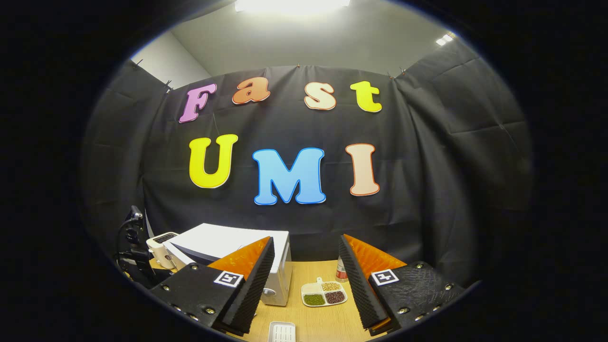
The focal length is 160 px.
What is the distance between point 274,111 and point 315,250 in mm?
836

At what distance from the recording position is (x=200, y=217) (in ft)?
2.11

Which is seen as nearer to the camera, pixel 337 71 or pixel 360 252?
pixel 360 252

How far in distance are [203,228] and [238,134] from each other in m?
0.53

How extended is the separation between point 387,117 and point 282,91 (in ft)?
2.08

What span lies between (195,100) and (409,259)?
1718mm

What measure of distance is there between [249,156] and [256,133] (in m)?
0.14

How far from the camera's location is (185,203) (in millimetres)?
632

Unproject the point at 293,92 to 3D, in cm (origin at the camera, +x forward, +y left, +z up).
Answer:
(72.7, 6.2, 51.4)

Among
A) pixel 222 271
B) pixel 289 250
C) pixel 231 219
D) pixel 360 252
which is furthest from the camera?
pixel 231 219

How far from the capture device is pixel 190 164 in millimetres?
644

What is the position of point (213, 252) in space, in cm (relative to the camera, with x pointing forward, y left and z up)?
(33.3, 27.1, -26.5)

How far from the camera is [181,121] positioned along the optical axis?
0.65 metres

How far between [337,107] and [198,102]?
85.0cm

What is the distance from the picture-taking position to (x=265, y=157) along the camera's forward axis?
702 mm

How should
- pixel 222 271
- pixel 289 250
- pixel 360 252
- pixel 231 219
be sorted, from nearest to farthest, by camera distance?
1. pixel 222 271
2. pixel 360 252
3. pixel 289 250
4. pixel 231 219

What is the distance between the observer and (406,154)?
710 mm

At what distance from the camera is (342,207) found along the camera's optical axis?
71.5 cm

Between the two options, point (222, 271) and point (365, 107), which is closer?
point (222, 271)

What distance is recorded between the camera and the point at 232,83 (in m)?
0.69

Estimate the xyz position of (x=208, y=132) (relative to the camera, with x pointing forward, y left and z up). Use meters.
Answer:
(0.671, 0.521, 0.259)

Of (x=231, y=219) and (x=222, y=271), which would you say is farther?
(x=231, y=219)

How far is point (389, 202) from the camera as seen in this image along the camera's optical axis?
71.5 cm
